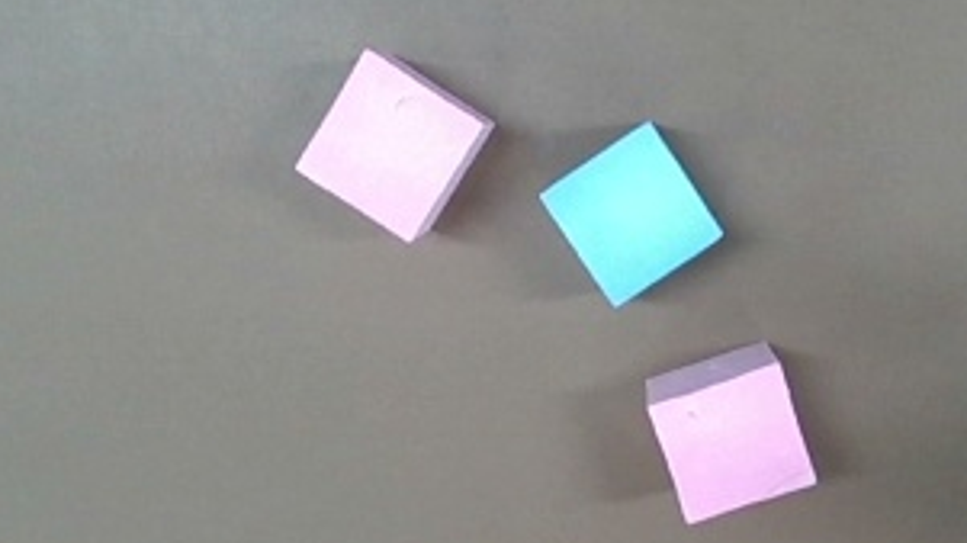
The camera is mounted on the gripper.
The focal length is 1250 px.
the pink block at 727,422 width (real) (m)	0.060
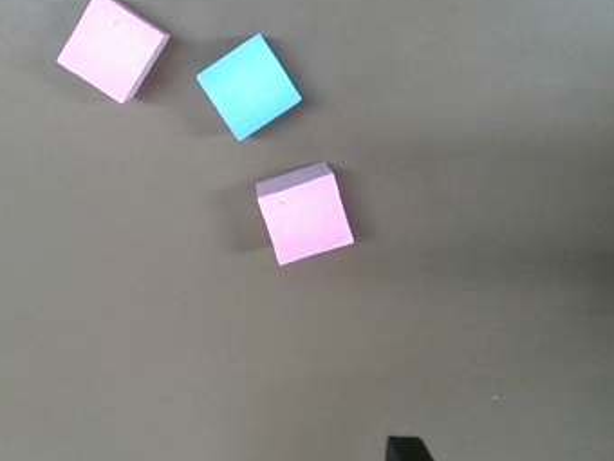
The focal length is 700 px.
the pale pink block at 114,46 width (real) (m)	0.065
